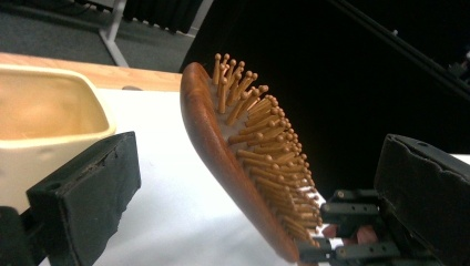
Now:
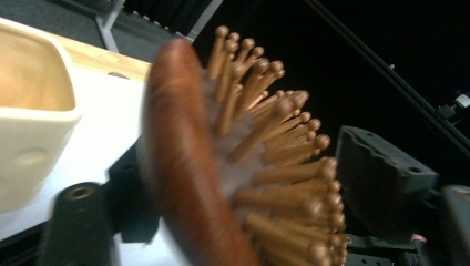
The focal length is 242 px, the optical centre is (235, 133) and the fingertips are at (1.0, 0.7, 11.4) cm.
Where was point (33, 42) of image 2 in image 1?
[67, 80]
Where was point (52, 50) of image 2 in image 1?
[82, 83]
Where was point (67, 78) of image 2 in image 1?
[97, 104]
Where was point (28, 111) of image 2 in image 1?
[75, 136]
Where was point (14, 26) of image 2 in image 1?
[52, 71]
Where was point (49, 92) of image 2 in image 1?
[85, 117]
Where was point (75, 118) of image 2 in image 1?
[111, 134]
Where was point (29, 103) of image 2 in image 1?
[70, 128]
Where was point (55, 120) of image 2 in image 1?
[97, 139]
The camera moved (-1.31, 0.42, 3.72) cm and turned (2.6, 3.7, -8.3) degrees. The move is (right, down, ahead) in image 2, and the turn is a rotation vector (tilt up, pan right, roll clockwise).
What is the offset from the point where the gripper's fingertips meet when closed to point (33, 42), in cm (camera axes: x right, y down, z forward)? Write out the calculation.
In image 1: (67, 80)
Lens distortion: small
Without the rotation = (67, 80) rotated by (-2.6, -3.7, 8.3) degrees = (54, 64)
Parallax in y = 64 − 42 = 22 px
Pixels from centre = 64 − 133 = -69 px
Depth = (focal length × move down − pixels from centre × move ahead) / parallax = (242 × 0.42 − (-69) × 3.72) / 22 = (101.64 − (-256.68)) / 22 = 358.32 / 22 = 16.3 cm
Right of the camera = (x − centre x) × depth / focal length = (33 − 235) × 16.3 / 242 = -13.6 cm
Down from the camera = (y − centre y) × depth / focal length = (42 − 133) × 16.3 / 242 = -6.1 cm
Offset = (right, down, depth) − fingertips = (-13.6, -6.1, 16.3) − (1.0, 0.7, 11.4) = (-14.6, -6.8, 4.9) cm
Would closing now pinch that exact spot? no
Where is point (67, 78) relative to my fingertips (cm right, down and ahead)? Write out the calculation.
In image 1: (97, 104)
Lens distortion: small
Without the rotation = (97, 104) rotated by (-2.6, -3.7, 8.3) degrees = (82, 93)
Parallax in x = 82 − 67 = 15 px
Pixels from centre = 82 − 235 = -153 px
Depth = (focal length × move right − pixels from centre × move ahead) / parallax = (242 × (-1.31) − (-153) × 3.72) / 15 = (-317.02 − (-569.16)) / 15 = 252.14 / 15 = 16.8 cm
Right of the camera ≈ -11.8 cm
Down from the camera ≈ -3.9 cm
Offset = (right, down, depth) − fingertips = (-11.8, -3.9, 16.8) − (1.0, 0.7, 11.4) = (-12.8, -4.6, 5.4) cm
Would closing now pinch that exact spot? no
